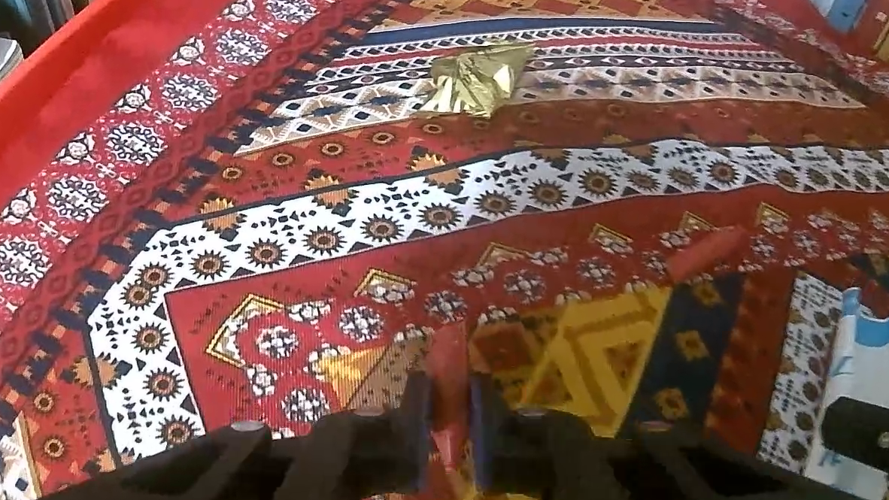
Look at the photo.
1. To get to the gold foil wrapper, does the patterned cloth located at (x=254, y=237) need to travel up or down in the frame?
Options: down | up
up
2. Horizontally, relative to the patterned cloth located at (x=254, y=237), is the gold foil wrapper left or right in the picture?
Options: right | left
right
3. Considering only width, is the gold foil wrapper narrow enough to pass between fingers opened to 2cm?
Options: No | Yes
No
